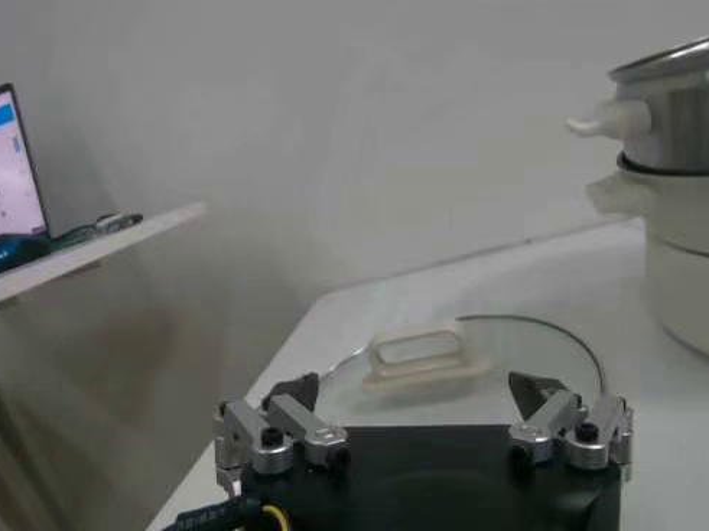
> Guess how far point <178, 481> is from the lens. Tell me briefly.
104.2 centimetres.
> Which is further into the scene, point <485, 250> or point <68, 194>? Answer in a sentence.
Point <68, 194> is further.
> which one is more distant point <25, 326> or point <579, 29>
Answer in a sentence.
It would be point <25, 326>.
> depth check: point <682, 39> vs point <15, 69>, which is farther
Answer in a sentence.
Point <15, 69> is further away.
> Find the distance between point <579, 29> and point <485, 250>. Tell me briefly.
roughly 32.9 centimetres
